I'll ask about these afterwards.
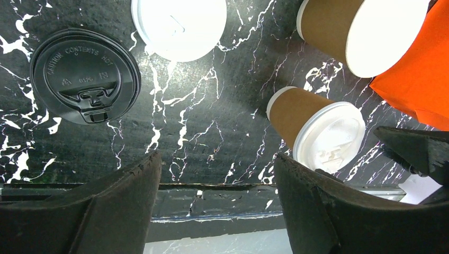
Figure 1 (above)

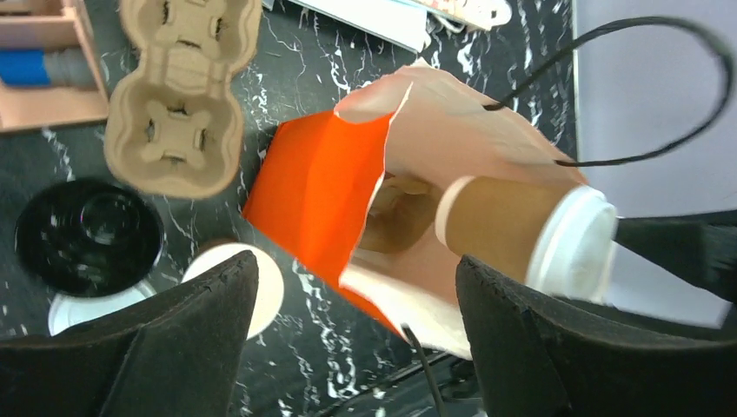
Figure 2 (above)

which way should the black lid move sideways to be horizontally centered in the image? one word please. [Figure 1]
right
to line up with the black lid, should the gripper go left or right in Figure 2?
left
